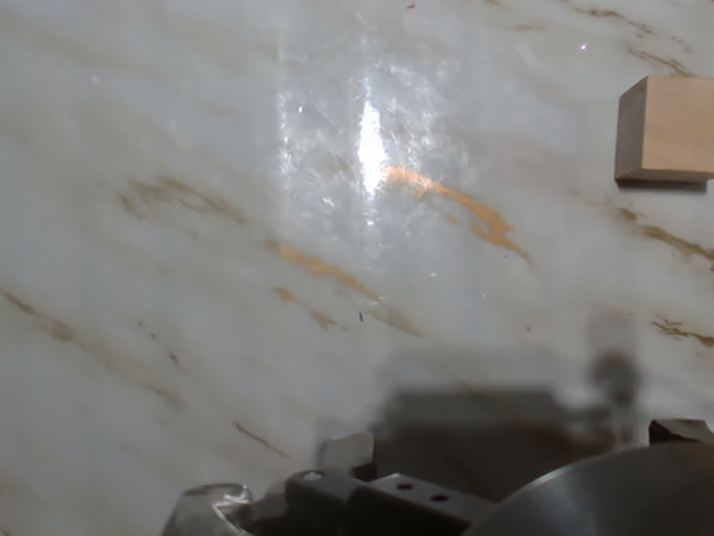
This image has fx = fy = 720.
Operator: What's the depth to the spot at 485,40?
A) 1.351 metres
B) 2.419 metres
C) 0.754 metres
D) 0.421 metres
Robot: D) 0.421 metres
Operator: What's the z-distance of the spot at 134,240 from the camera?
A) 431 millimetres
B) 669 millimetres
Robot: A) 431 millimetres
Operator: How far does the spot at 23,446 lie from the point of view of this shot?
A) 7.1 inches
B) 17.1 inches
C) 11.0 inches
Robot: B) 17.1 inches
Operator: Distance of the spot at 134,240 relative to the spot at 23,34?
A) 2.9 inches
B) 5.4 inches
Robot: B) 5.4 inches
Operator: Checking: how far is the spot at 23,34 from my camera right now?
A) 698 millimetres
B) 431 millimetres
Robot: B) 431 millimetres
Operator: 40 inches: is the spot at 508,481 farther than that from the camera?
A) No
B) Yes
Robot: A) No
